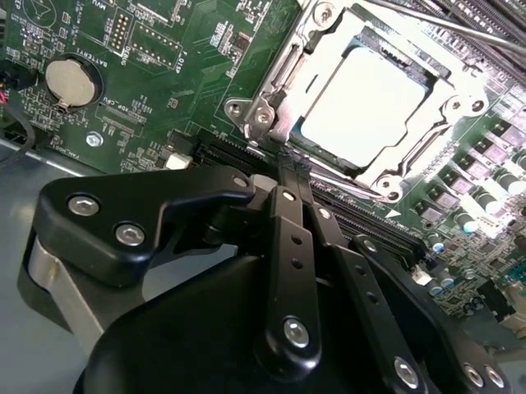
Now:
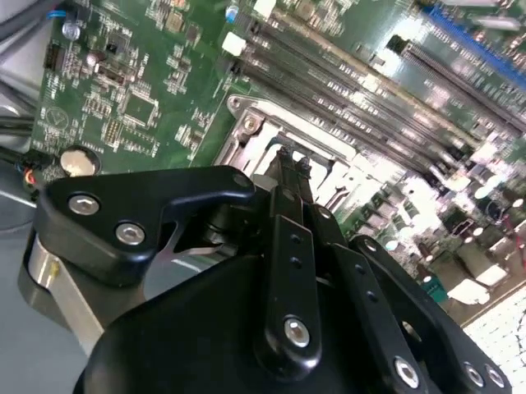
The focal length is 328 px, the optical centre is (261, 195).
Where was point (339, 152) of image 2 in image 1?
[442, 65]
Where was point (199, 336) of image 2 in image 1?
on the gripper
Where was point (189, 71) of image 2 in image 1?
out of view
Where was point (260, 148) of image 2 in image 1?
[335, 55]
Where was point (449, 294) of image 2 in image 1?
out of view
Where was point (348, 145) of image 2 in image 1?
[454, 56]
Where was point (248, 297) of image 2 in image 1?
on the gripper
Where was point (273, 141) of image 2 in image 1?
[353, 44]
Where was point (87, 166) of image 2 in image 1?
[84, 87]
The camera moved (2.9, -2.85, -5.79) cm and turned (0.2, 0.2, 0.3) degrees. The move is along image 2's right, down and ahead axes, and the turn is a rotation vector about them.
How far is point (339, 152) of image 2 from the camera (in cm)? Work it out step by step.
Match in image 1: (442, 65)
Lens distortion: small
Without the rotation = (442, 65) rotated by (-0.2, -0.2, -0.3) degrees = (440, 66)
Shift in x = 440 − 339 = 101 px
Pixels from centre = 440 − 261 = 179 px
Depth = (focal length × move right − pixels from centre × move ahead) ÷ shift = (328 × 2.9 − 179 × (-5.79)) ÷ 101 = (951.2 − (-1036.41)) ÷ 101 = 1987.61 ÷ 101 = 19.7 cm
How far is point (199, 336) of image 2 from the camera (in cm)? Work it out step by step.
Match in image 1: it moves with the camera, so can't triangulate
Estimated depth ≈ 6.1 cm
